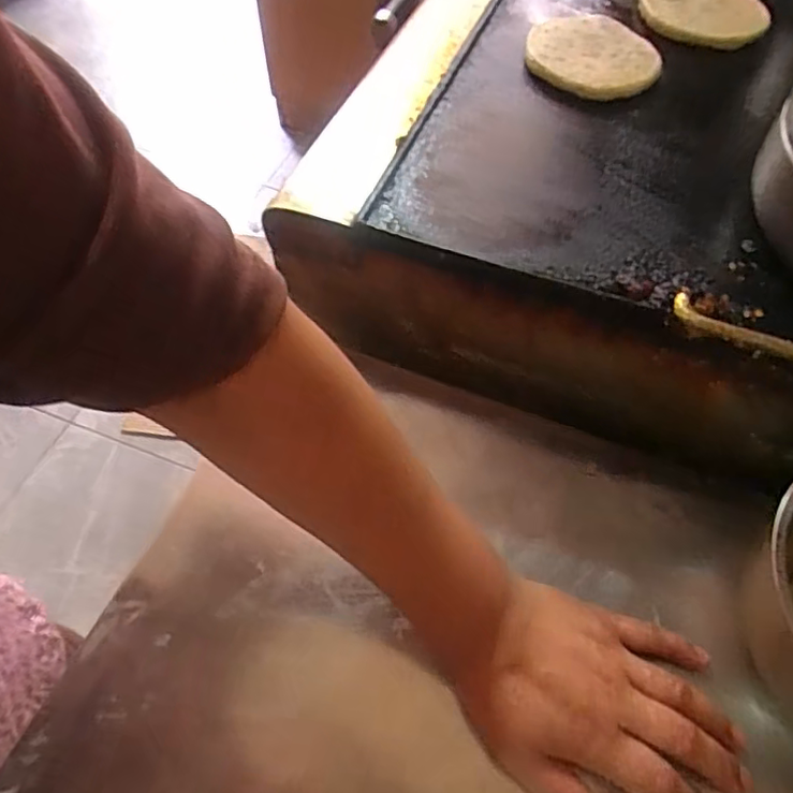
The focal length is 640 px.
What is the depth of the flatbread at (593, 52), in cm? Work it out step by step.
Edges: (528, 32), (656, 80)
Real span: about 11.9 cm
Apparent span = sqrt((656 - 528)^2 + (80 - 32)^2) = 137 px
Distance = focal length * real span / apparent span = 640 * 11.9 / 137 = 55.6 cm
